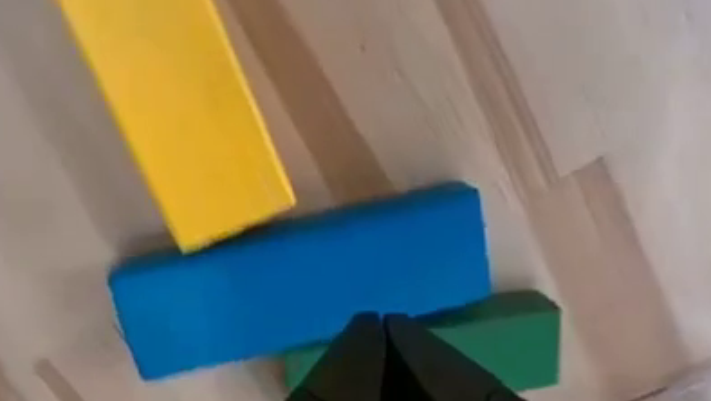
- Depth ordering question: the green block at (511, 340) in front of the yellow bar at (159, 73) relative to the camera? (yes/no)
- no
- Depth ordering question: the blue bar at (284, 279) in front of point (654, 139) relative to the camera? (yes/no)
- yes
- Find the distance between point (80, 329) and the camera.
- I'd say 0.148 m.
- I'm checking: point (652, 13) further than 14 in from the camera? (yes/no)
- no
